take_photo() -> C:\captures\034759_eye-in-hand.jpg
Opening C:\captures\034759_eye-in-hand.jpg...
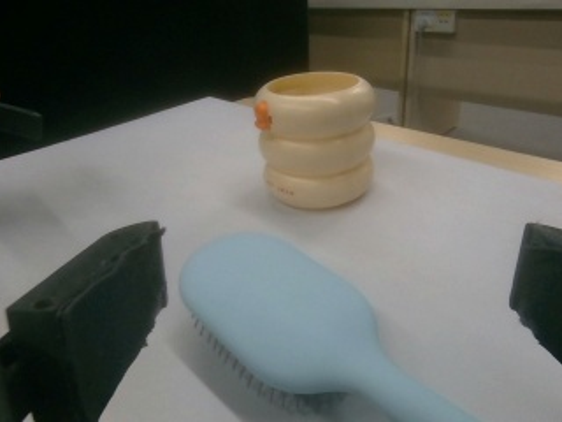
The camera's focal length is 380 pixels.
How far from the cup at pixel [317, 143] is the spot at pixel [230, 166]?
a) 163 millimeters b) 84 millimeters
a
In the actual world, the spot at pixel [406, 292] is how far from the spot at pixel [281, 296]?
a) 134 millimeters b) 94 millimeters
b
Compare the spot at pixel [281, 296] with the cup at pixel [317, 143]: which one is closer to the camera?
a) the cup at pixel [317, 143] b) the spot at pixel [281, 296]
b
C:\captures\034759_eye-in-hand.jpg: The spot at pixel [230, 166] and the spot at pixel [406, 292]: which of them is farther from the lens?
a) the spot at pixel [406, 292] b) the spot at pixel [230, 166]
b
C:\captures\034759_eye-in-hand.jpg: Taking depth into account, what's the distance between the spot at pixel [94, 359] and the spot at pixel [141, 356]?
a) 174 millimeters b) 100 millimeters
a
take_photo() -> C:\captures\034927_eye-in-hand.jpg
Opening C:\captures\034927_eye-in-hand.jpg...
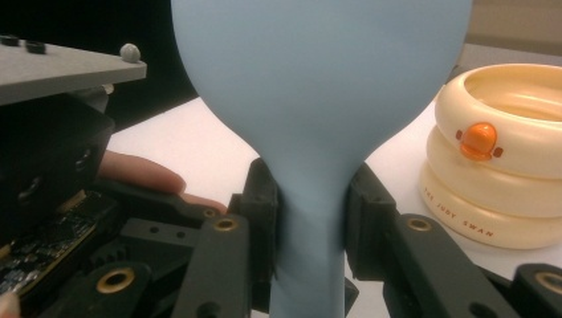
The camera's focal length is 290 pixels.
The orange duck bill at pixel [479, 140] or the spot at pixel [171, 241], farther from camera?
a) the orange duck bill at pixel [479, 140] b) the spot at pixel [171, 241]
a
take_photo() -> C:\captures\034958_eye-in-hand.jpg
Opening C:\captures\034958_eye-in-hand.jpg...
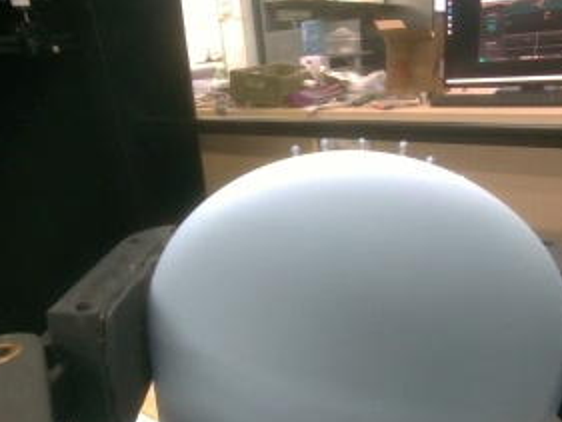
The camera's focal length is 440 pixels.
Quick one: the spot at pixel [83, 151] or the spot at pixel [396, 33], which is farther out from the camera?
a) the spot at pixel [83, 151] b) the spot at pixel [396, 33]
b
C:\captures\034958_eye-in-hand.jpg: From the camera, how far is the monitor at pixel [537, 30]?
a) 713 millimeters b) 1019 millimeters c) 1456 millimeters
c
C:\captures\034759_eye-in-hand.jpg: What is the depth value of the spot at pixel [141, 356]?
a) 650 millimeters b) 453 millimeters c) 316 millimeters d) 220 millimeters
d
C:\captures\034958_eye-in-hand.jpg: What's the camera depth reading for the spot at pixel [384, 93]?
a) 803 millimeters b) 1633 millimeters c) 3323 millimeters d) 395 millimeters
b
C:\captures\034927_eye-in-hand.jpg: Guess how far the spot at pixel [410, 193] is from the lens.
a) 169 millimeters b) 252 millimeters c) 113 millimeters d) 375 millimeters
b
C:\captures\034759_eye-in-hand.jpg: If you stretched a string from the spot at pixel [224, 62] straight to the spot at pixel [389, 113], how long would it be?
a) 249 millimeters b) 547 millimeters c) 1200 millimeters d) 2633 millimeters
c
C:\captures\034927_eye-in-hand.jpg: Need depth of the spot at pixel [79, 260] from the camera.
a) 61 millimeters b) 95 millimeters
b
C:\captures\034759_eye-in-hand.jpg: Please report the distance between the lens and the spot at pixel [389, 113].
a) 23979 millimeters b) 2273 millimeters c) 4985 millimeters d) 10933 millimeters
b
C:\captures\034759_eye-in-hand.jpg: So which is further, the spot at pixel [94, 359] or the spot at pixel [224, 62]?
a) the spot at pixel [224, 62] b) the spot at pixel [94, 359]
a
